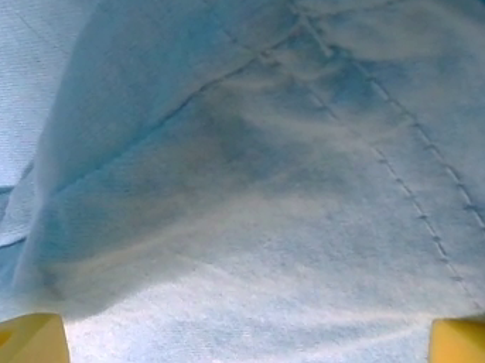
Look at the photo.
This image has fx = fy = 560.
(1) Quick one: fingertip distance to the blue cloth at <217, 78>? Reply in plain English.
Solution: The gap between the jaw tips and the blue cloth at <217, 78> is about 4.5 cm.
